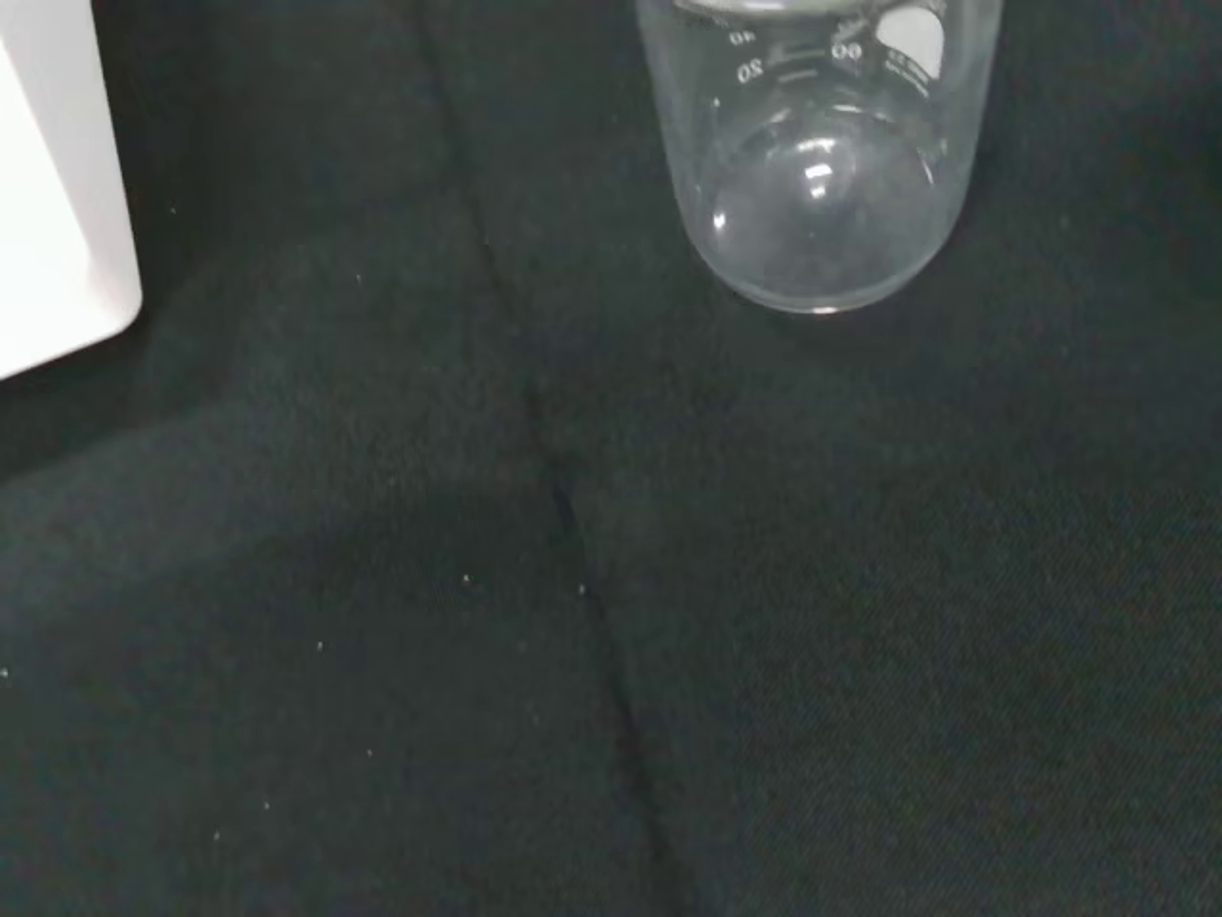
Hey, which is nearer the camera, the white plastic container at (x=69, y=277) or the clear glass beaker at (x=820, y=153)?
The clear glass beaker
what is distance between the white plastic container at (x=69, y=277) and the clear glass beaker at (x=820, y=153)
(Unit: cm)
13.2 cm
